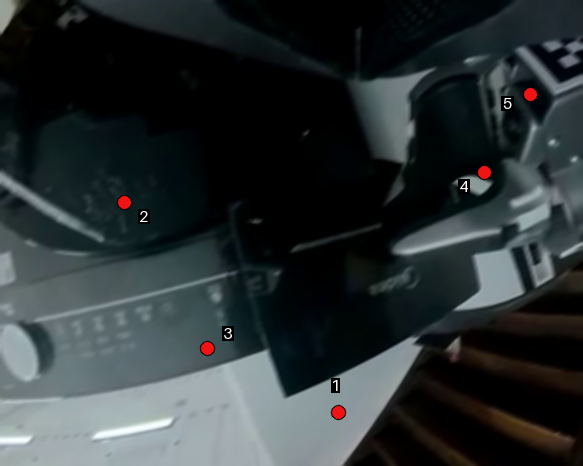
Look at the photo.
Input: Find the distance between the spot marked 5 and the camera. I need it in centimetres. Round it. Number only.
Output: 7
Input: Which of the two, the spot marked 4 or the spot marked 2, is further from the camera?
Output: spot marked 2
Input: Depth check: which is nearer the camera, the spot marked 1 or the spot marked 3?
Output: spot marked 3
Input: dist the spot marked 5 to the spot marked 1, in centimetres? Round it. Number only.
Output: 205
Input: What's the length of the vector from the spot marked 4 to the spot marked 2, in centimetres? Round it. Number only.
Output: 30
